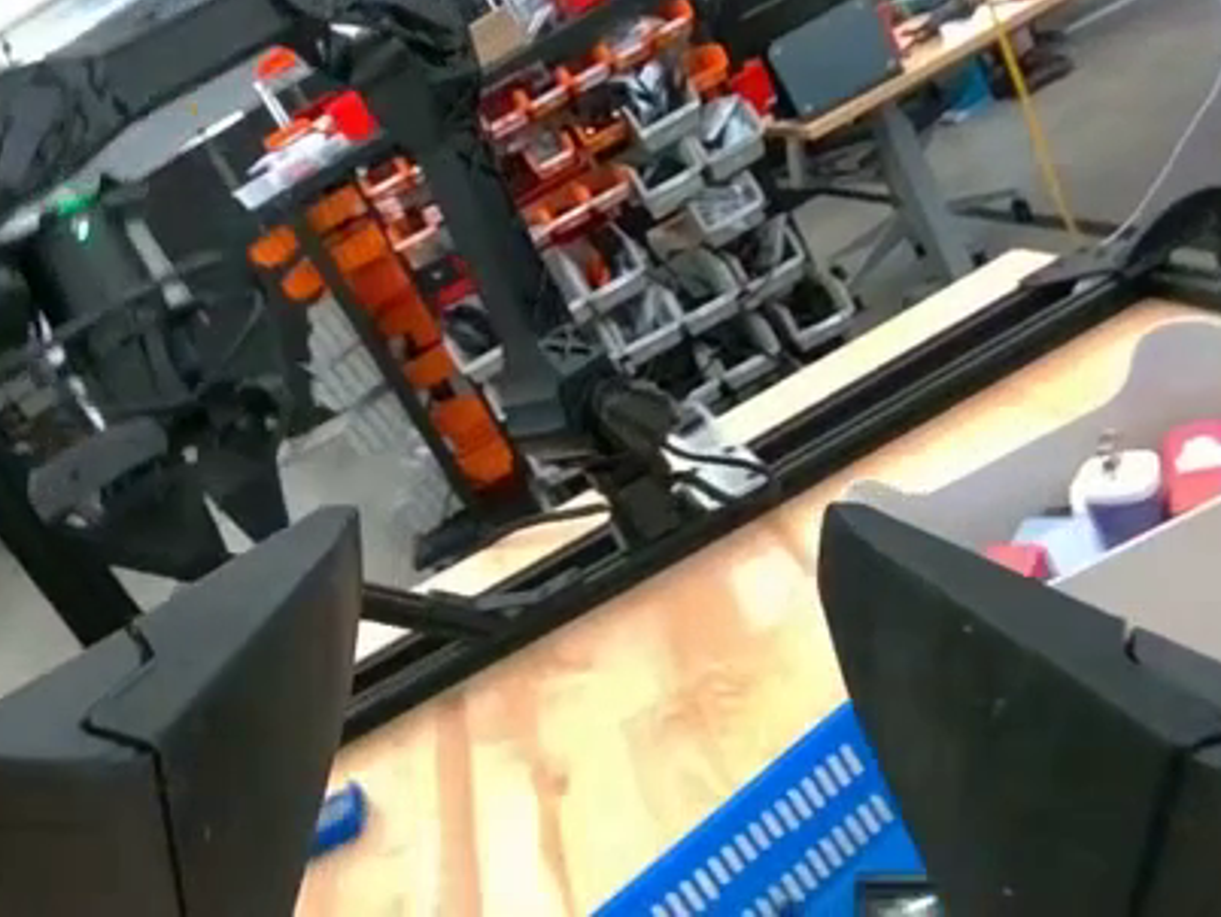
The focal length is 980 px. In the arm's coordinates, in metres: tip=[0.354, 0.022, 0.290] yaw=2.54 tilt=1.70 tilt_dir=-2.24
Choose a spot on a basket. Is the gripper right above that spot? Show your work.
Basket: pixel (803, 836)
Where the gripper would land: below the image
Offset right in the image ≈ -0.014 m
Offset up in the image ≈ 0.239 m
Image right, in the arm's axes = (cos(yaw), sin(yaw)) = (cos(2.54), sin(2.54)) = (-0.824, 0.566)
Image up, in the arm's axes = (-sin(yaw), cos(yaw)) = (-0.566, -0.824)
Move = offset right × image right + offset up × image up = -0.014 × (-0.824, 0.566) + 0.239 × (-0.566, -0.824) = (-0.124, -0.205) m
New position = tip + move = (0.354, 0.022) + (-0.124, -0.205) = (0.230, -0.183) m
Length of the move = √((-0.124)² + (-0.205)²) = 0.240 m
Lined up (within 0.02 m)? 0.240 ≥ 0.02, so no
